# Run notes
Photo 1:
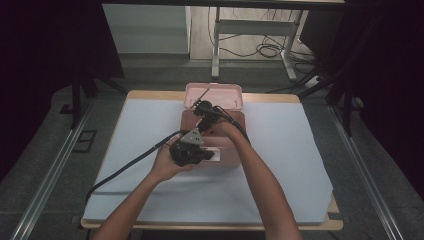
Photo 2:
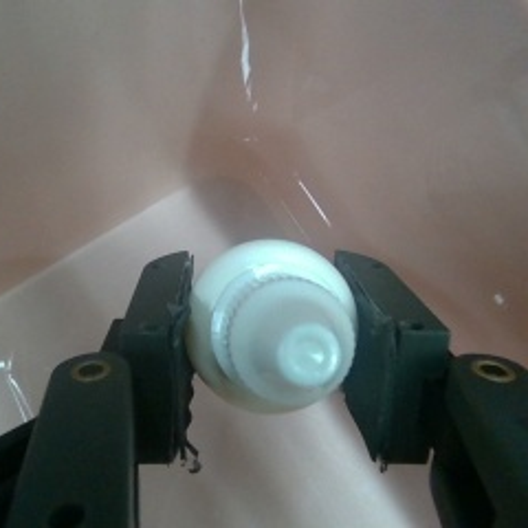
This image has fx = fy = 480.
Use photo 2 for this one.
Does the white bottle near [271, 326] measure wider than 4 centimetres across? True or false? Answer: False
